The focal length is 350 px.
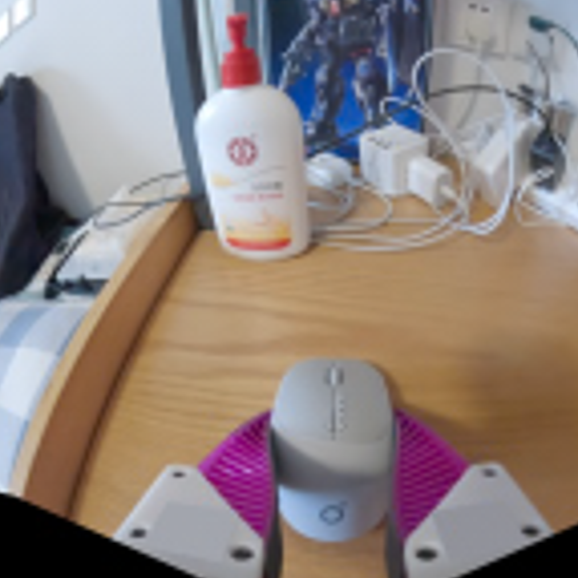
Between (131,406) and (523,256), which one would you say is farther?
(523,256)

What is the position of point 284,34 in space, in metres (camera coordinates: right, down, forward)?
(-0.013, -0.284, 0.322)

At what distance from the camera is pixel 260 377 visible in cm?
23.2

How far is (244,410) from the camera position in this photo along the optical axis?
215mm

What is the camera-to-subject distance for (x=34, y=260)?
0.570m

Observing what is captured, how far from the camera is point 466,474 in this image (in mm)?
90

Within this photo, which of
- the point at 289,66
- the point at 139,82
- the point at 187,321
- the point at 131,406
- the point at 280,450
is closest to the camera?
the point at 280,450

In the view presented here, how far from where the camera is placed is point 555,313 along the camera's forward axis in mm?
234

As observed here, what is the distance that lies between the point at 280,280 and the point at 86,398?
18.2 cm

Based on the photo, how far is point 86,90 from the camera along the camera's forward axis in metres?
0.483

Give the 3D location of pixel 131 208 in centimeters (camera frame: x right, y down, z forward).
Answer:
(-22.2, -10.9, 44.9)

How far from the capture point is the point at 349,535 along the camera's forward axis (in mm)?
138

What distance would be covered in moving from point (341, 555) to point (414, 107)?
16.57 inches

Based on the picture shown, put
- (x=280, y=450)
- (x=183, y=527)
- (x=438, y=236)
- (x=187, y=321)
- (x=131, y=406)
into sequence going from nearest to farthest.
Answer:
(x=183, y=527), (x=280, y=450), (x=131, y=406), (x=187, y=321), (x=438, y=236)

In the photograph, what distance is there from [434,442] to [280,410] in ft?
0.203

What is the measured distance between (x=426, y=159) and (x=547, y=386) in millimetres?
255

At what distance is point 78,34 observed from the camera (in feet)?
1.312

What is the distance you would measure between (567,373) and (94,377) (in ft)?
1.123

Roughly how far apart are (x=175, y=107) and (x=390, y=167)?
8.74 inches

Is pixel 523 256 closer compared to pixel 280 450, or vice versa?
pixel 280 450

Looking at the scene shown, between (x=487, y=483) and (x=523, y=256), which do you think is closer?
(x=487, y=483)

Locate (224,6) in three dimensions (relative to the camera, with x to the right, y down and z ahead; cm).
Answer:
(-9.7, -36.1, 34.0)

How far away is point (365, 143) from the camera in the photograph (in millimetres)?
357
